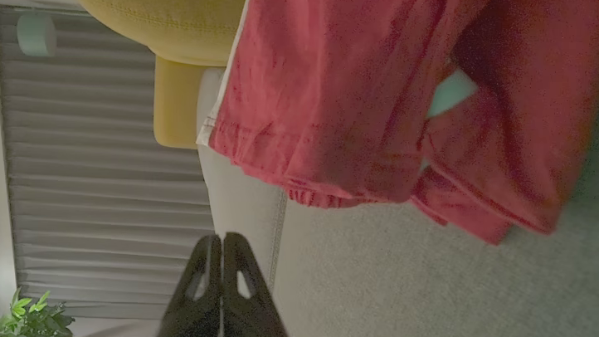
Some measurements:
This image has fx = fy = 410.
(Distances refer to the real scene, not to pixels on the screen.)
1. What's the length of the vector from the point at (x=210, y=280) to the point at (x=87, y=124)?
403.3 cm.
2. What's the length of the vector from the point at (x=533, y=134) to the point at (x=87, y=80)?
398.7 cm.
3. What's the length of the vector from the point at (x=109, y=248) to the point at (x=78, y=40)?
201.2 cm.
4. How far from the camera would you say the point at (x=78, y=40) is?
342.2 cm.
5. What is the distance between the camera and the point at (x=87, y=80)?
351.1 cm.
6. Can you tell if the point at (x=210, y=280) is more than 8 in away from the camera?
No.
